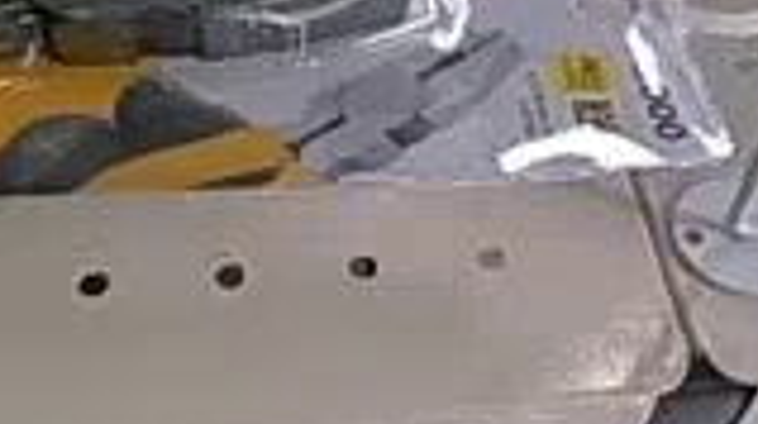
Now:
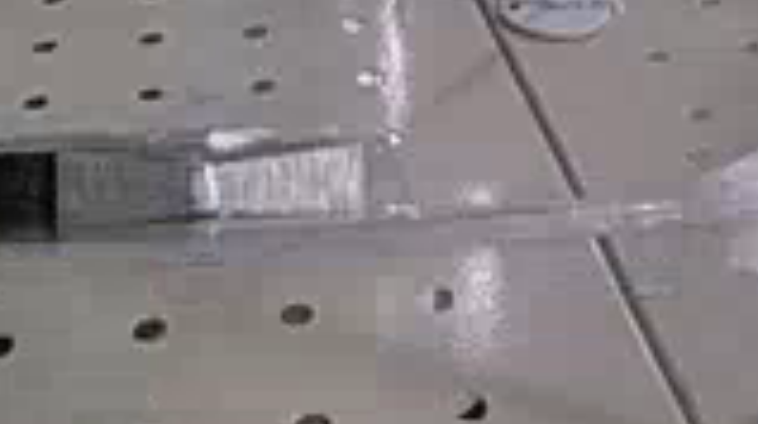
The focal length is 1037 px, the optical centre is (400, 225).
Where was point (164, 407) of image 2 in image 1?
hidden
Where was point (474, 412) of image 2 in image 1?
hidden
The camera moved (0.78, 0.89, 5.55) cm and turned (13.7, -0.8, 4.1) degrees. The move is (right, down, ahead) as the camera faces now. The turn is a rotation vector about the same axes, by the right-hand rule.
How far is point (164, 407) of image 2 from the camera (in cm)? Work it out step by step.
Same point in image 1: hidden, so can't triangulate
Depth by eye ~ 18.8 cm
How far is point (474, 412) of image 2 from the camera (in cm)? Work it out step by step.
Same point in image 1: hidden, so can't triangulate
Depth by eye ~ 19.0 cm
